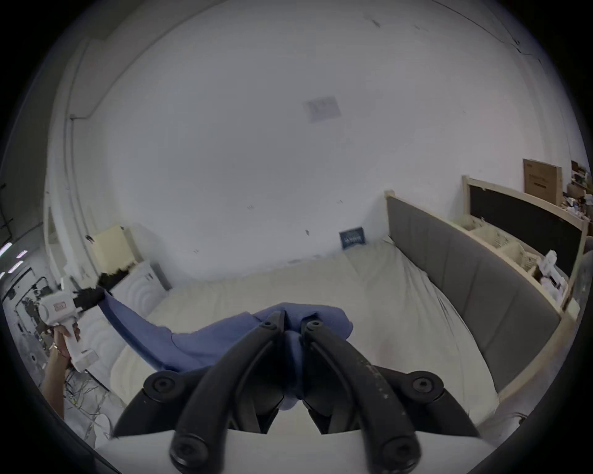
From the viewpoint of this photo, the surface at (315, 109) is 93.7 cm away.
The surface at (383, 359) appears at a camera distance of 43.2 cm.
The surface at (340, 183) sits 110.7 cm from the camera.
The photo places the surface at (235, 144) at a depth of 104.1 cm.
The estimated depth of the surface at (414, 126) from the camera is 90.1 cm.
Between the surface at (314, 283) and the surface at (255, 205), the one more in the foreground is the surface at (314, 283).
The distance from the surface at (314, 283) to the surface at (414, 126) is 129.8 cm.
